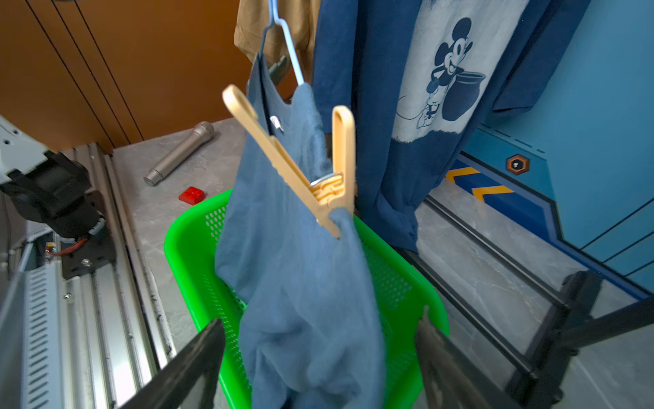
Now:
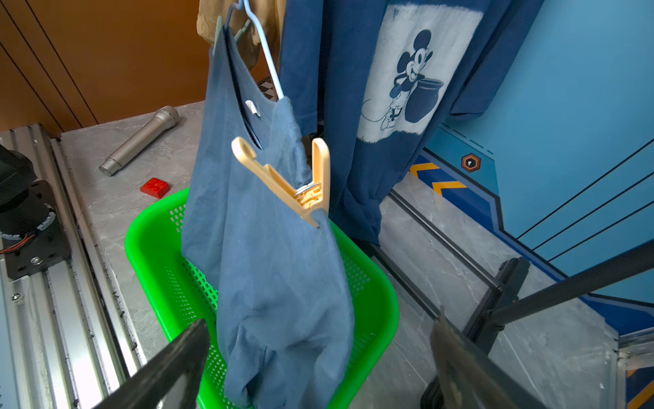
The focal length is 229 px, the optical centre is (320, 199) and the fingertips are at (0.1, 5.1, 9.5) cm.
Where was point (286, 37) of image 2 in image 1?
[321, 28]
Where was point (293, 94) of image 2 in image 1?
[327, 85]
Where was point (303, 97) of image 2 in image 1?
[336, 89]
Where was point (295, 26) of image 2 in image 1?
[331, 13]
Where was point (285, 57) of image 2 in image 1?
[319, 48]
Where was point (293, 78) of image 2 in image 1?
[327, 68]
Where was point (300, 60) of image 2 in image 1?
[334, 50]
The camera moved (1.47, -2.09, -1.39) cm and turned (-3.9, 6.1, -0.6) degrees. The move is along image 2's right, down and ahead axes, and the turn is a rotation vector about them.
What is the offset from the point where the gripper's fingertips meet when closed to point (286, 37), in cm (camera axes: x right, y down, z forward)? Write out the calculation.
Same point in image 1: (321, 28)
Lens distortion: small
With the camera's turn undone = (321, 28) rotated by (3.9, -6.1, 0.6) degrees = (298, 1)
Shift in y = 1 - 37 = -36 px
Pixels from centre = 1 - 199 = -198 px
Depth = (focal length × move down - pixels from centre × move ahead) / shift = (229 × (-2.09) - (-198) × (-1.39)) / (-36) = (-478.61 - 275.22) / (-36) = -753.83 / (-36) = 20.9 cm
Right of the camera ≈ -3.1 cm
Down from the camera ≈ -13.8 cm
From the fingertips = (right, down, depth) - fingertips = (-3.1, -13.8, 20.9) - (0.1, 5.1, 9.5) = (-3.2, -18.9, 11.4) cm
Between the fingers? no
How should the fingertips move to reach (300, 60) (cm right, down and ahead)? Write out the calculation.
Same point in image 1: (334, 50)
Lens distortion: small
With the camera's turn undone = (334, 50) rotated by (3.9, -6.1, 0.6) degrees = (311, 27)
Shift in y = 27 - 60 = -33 px
Pixels from centre = 27 - 199 = -172 px
Depth = (focal length × move down - pixels from centre × move ahead) / shift = (229 × (-2.09) - (-172) × (-1.39)) / (-33) = (-478.61 - 239.08) / (-33) = -717.69 / (-33) = 21.7 cm
Right of the camera ≈ -1.9 cm
Down from the camera ≈ -12.2 cm
From the fingertips = (right, down, depth) - fingertips = (-1.9, -12.2, 21.7) - (0.1, 5.1, 9.5) = (-2.0, -17.3, 12.2) cm
Between the fingers? no
